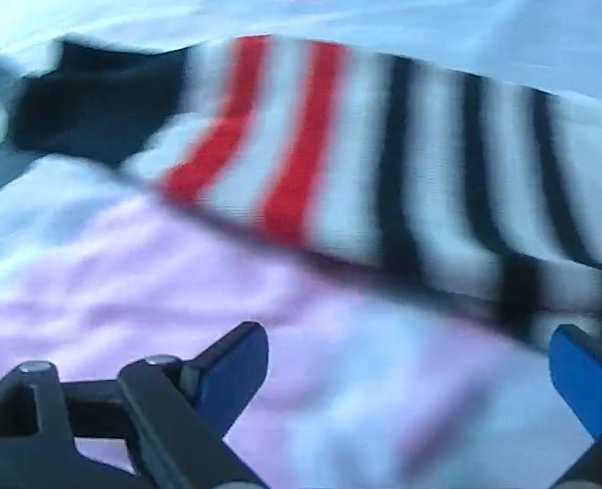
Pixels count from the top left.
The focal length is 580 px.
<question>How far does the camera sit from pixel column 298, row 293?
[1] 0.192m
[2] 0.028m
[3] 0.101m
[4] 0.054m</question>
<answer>1</answer>
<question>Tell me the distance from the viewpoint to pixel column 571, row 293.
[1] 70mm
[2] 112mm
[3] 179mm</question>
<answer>3</answer>
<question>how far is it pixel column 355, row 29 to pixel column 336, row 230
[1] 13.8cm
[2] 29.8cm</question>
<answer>1</answer>
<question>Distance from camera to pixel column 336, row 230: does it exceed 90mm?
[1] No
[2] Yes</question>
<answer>2</answer>
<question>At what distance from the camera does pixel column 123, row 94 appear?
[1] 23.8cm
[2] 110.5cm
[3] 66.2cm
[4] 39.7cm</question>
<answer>1</answer>
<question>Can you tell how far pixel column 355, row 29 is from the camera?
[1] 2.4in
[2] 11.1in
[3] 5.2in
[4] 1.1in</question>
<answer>2</answer>
